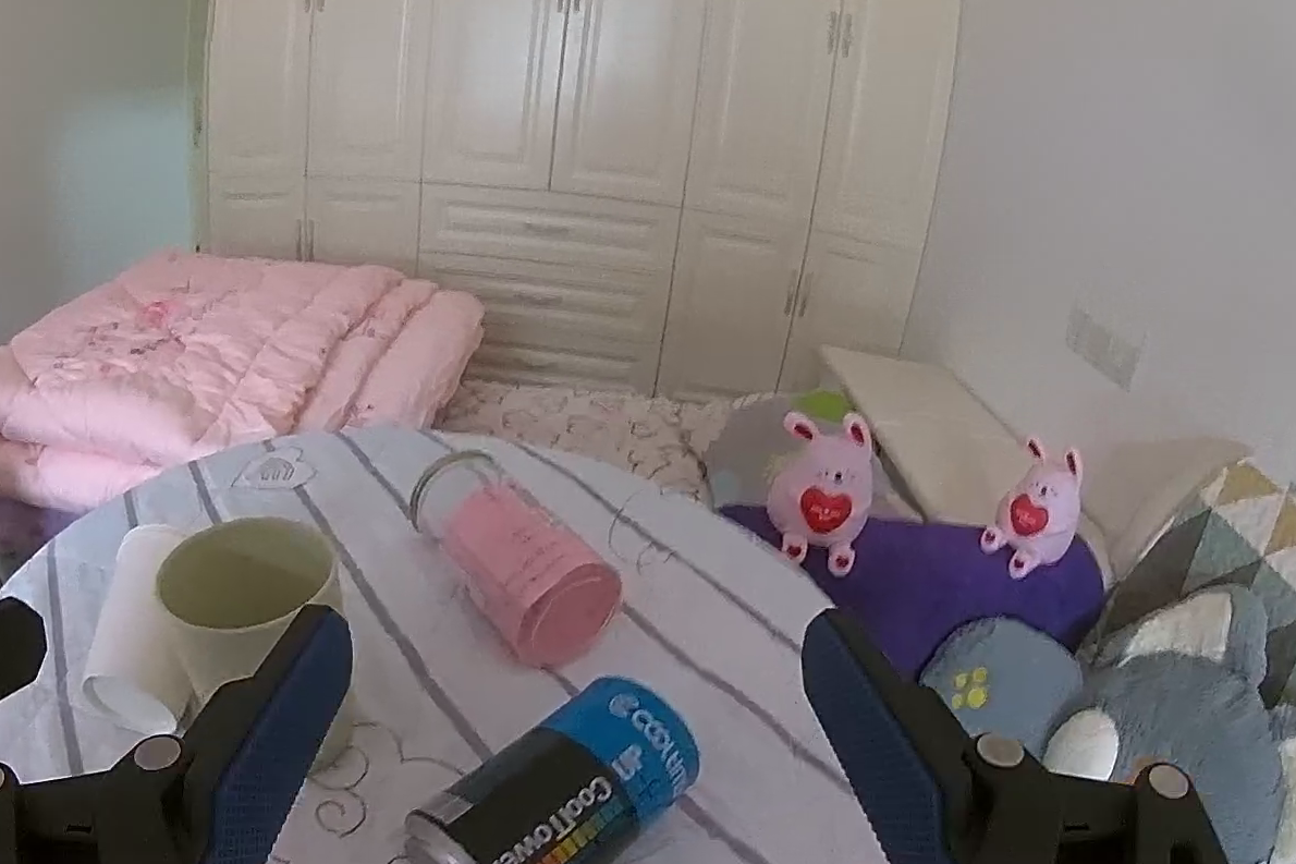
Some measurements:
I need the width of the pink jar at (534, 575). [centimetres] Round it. 6 cm
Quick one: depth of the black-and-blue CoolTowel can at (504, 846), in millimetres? 194 mm
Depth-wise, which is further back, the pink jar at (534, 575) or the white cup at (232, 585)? The pink jar
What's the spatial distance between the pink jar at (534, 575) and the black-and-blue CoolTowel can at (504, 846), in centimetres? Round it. 15 cm
